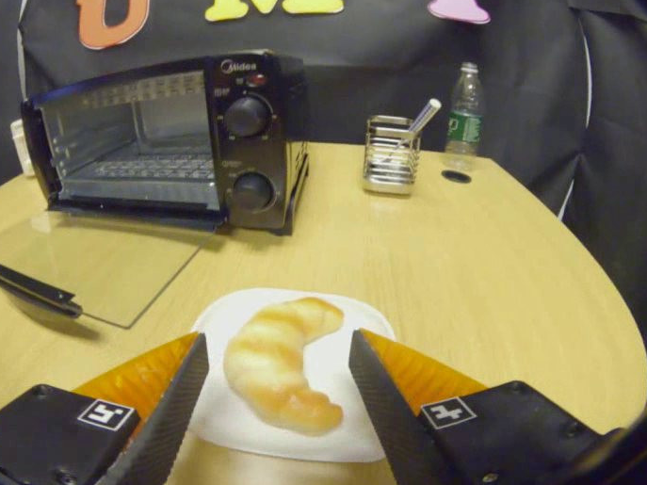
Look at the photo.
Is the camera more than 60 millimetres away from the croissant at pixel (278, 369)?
Yes
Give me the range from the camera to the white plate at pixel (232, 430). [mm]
It's roughly 129 millimetres from the lens.
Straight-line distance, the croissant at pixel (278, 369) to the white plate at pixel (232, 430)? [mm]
~51 millimetres
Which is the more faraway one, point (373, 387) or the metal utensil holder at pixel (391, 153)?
The metal utensil holder at pixel (391, 153) is farther.
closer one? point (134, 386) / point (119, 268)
Point (134, 386) is nearer the lens.
